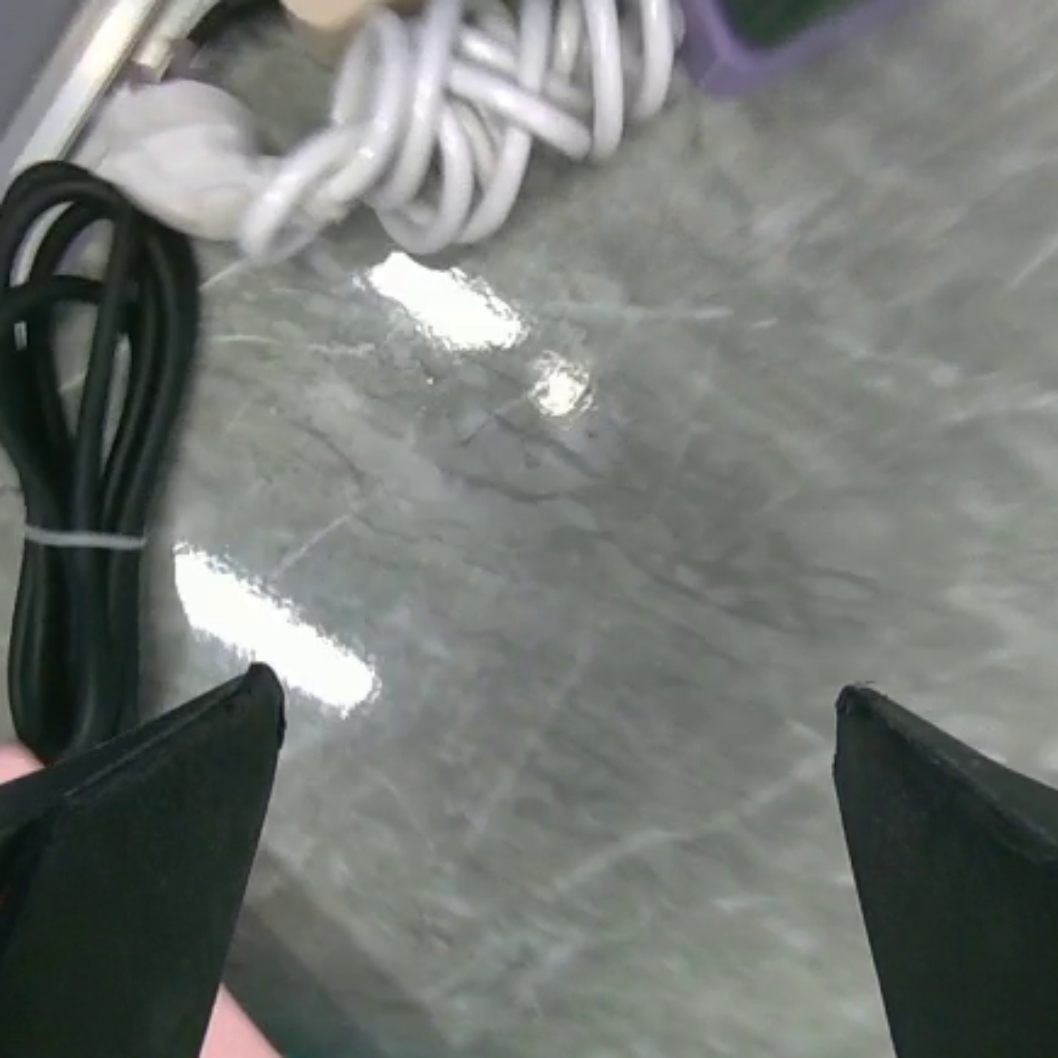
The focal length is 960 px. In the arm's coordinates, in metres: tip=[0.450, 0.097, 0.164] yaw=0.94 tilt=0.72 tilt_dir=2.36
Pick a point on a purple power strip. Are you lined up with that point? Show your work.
Purple power strip: pixel (726, 66)
Going straight down, the gripper lands at: (517, 562)
Offset right in the picture: about 0.054 m
Offset up in the picture: about 0.138 m
Picture right, in the arm's axes = (cos(yaw), sin(yaw)) = (cos(0.94), sin(0.94)) = (0.590, 0.808)
Picture up, in the arm's axes = (-sin(yaw), cos(yaw)) = (-0.808, 0.590)
Move = offset right * picture right + offset up * picture up = 0.054 * (0.590, 0.808) + 0.138 * (-0.808, 0.590) = (-0.080, 0.125) m
New position = tip + move = (0.450, 0.097) + (-0.080, 0.125) = (0.370, 0.222) m
Length of the move = sqrt((-0.080)^2 + 0.125^2) = 0.148 m
Lined up (within 0.02 m)? 0.148 >= 0.02, so no
